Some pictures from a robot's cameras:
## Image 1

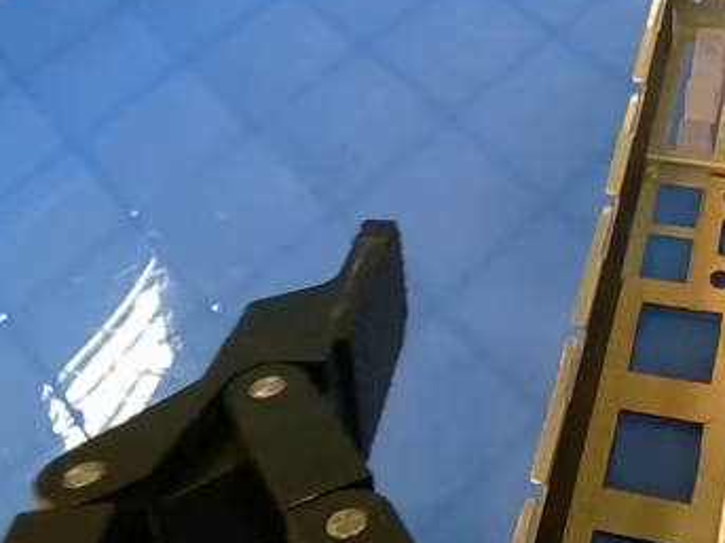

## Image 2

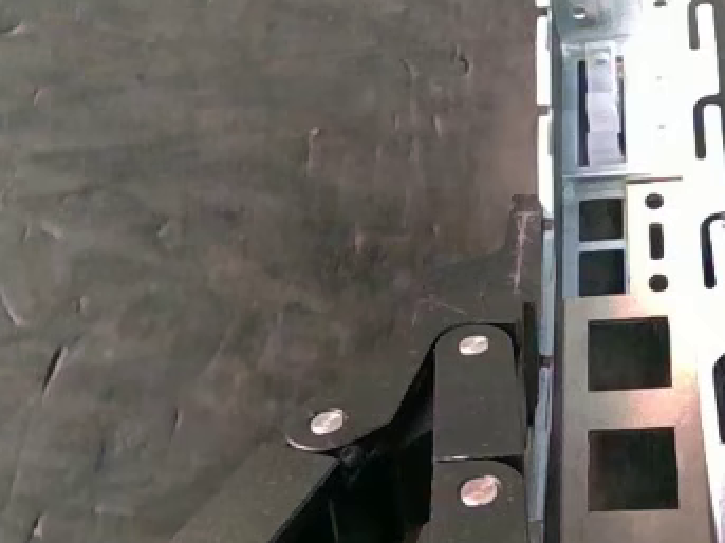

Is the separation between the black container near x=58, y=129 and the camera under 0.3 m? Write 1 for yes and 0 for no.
1

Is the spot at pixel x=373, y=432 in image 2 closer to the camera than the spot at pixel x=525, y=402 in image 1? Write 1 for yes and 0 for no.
1

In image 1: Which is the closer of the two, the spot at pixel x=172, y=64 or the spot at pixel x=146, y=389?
the spot at pixel x=146, y=389

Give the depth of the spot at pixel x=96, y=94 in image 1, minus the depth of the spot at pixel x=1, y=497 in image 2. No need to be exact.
0.08 m

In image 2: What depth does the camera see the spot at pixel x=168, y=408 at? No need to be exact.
0.16 m

